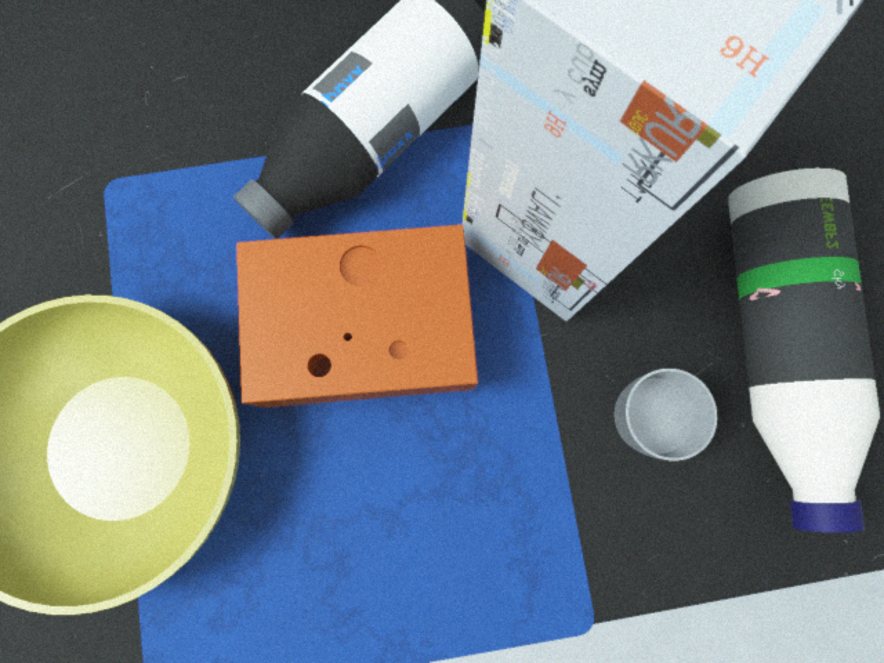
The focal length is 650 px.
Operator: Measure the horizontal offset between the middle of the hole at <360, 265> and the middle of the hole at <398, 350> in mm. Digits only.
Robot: 46
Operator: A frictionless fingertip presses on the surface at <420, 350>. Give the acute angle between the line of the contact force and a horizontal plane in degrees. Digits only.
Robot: 90
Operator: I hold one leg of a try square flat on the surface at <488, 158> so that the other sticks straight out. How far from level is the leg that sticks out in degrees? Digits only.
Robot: 0
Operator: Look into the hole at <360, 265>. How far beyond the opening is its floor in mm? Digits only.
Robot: 3
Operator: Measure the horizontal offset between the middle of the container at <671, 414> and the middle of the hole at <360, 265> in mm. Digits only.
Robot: 168
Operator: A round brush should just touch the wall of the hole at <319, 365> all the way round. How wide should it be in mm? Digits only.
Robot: 11
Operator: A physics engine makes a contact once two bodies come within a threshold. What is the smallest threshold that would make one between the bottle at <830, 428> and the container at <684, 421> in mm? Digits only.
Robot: 21
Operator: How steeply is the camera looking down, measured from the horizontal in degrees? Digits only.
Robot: 81
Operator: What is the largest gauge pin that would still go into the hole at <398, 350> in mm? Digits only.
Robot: 9
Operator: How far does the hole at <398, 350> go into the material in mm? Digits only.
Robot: 3
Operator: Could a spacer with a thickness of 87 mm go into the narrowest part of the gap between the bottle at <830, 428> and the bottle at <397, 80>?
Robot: yes
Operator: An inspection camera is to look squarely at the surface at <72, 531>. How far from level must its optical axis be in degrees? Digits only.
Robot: 61
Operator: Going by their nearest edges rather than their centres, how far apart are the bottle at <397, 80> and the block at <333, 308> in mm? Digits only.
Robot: 5
